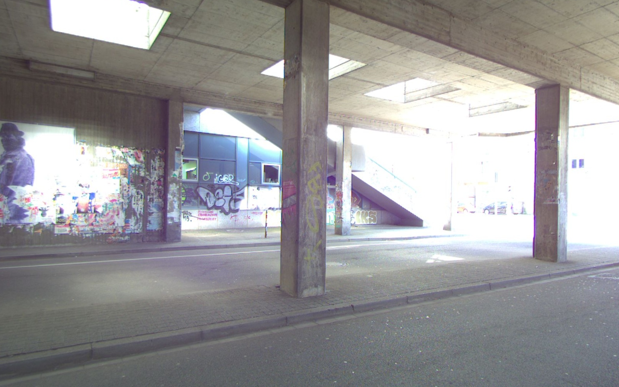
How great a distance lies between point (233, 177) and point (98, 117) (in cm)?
682

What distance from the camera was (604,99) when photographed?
10.7 meters

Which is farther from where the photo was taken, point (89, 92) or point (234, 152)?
point (234, 152)

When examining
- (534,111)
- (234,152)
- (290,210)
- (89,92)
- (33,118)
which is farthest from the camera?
(234,152)

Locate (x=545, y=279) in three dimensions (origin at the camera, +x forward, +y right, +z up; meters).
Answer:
(7.19, 4.40, -1.54)

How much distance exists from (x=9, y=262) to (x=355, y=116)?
42.1ft

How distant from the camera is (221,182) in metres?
16.9

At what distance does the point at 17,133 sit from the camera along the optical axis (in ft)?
33.2

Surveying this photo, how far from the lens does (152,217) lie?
12.0 m

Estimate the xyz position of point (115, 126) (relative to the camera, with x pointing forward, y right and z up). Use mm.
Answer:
(11432, -5918, 1969)

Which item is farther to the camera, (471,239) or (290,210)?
(471,239)

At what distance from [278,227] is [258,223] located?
1254cm

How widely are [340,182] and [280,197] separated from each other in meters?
10.6

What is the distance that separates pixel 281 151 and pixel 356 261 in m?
4.24

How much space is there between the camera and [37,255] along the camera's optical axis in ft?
30.5

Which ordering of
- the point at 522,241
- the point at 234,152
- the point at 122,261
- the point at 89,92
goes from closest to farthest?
the point at 122,261 → the point at 89,92 → the point at 522,241 → the point at 234,152

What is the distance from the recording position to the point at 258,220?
17864mm

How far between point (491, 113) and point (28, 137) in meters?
16.2

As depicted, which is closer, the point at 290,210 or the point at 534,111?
the point at 290,210

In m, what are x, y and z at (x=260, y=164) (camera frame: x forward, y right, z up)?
(17.91, -2.34, 1.32)

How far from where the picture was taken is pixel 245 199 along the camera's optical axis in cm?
1750

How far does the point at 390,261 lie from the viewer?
8.85 meters

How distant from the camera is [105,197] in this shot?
1129 cm
